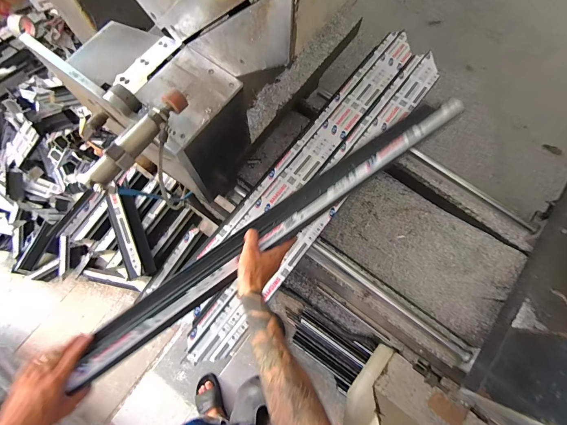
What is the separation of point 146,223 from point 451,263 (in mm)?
956

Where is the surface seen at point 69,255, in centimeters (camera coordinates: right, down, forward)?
(-90.4, 18.2, 129.4)

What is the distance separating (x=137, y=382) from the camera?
1.272 metres

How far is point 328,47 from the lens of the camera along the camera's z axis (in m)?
0.954

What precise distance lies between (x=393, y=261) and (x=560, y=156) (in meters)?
1.261

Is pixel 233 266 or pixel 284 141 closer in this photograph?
pixel 233 266

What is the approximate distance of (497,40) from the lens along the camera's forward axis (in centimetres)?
129.2

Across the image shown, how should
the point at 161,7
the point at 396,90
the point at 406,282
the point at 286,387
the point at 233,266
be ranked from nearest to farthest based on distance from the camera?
1. the point at 286,387
2. the point at 233,266
3. the point at 161,7
4. the point at 396,90
5. the point at 406,282

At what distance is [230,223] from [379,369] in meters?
0.630

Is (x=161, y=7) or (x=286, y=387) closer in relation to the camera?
(x=286, y=387)

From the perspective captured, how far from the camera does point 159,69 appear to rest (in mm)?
638

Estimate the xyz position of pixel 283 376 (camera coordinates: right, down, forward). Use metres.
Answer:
(0.000, 0.230, 0.430)

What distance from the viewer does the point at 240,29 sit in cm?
50.5

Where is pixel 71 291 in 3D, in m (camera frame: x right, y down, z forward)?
(-0.920, 0.343, 1.332)

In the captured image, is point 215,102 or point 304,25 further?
point 215,102

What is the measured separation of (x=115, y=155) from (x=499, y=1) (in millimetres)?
1498

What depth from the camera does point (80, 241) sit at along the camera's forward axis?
0.870 meters

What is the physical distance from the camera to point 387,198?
41.85 inches

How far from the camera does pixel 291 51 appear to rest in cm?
47.0

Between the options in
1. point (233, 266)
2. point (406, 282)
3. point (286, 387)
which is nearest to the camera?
point (286, 387)

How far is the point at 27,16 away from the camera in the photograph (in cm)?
124.2

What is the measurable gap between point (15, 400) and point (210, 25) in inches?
26.20

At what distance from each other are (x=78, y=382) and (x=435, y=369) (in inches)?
35.99
